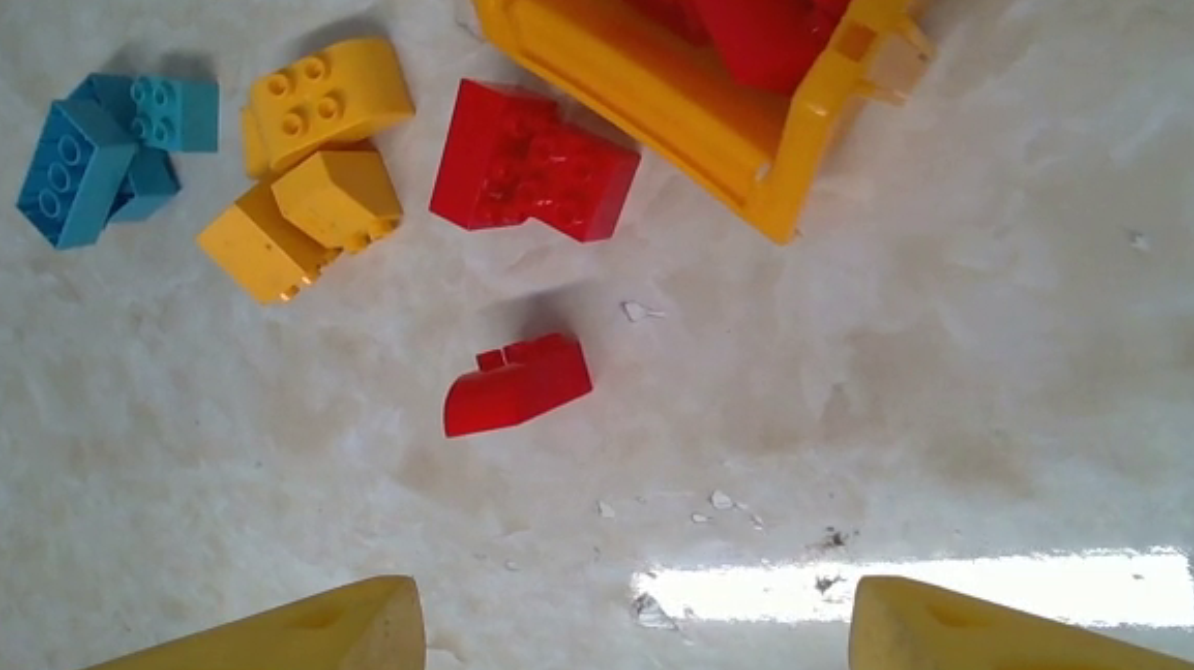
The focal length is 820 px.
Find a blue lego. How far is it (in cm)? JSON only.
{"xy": [85, 154], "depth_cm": 35.9}
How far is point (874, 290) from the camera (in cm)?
24.9
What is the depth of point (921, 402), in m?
0.248
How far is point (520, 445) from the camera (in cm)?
32.2
